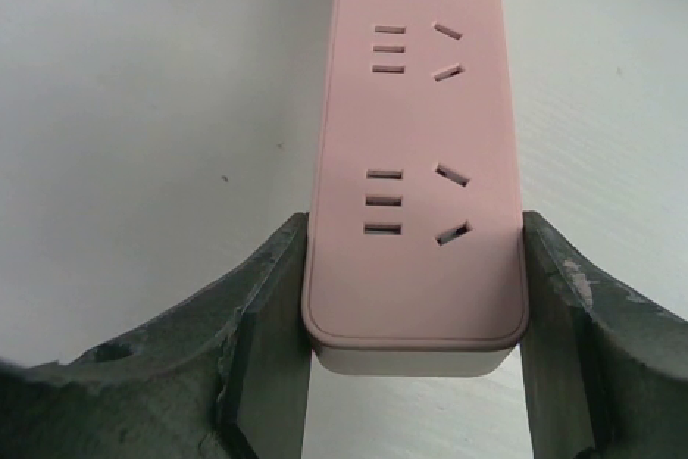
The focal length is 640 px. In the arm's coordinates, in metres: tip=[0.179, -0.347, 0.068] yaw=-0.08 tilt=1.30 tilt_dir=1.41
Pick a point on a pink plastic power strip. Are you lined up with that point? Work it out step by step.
Pink plastic power strip: pixel (415, 269)
Where the gripper would land, going straight down: (419, 225)
Gap right in the image ≈ -0.007 m
Gap up in the image ≈ -0.016 m
Image right, in the arm's axes = (cos(yaw), sin(yaw)) = (cos(-0.08), sin(-0.08)) = (0.997, -0.080)
Image up, in the arm's axes = (-sin(yaw), cos(yaw)) = (0.080, 0.997)
Move = gap right × image right + gap up × image up = -0.007 × (0.997, -0.080) + (-0.016) × (0.080, 0.997) = (-0.008, -0.015) m
New position = tip + move = (0.179, -0.347) + (-0.008, -0.015) = (0.171, -0.362) m
Length of the move = √((-0.008)² + (-0.015)²) = 0.017 m
Lined up (within 0.02 m)? 0.017 < 0.02, so yes
